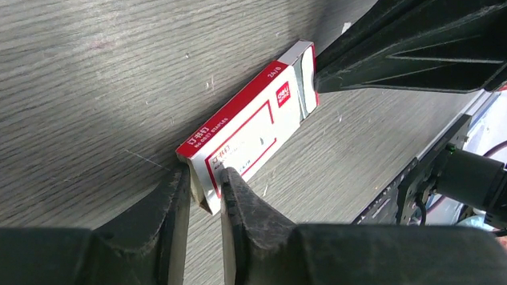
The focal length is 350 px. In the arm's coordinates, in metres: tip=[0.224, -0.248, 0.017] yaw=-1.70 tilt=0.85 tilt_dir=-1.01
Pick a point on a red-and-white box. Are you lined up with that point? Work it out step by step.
Red-and-white box: pixel (241, 136)
Where the gripper would land, going straight down: (201, 172)
Gap right in the picture ≈ 0.018 m
Gap up in the picture ≈ 0.014 m
Picture right, in the arm's axes = (cos(yaw), sin(yaw)) = (cos(-1.70), sin(-1.70)) = (-0.129, -0.992)
Picture up, in the arm's axes = (-sin(yaw), cos(yaw)) = (0.992, -0.129)
Move = gap right × picture right + gap up × picture up = 0.018 × (-0.129, -0.992) + 0.014 × (0.992, -0.129) = (0.012, -0.020) m
Goal = tip + move = (0.224, -0.248) + (0.012, -0.020) = (0.236, -0.268) m
Distance to move = √(0.012² + (-0.020)²) = 0.023 m
Lined up (within 0.02 m)? 0.023 ≥ 0.02, so no
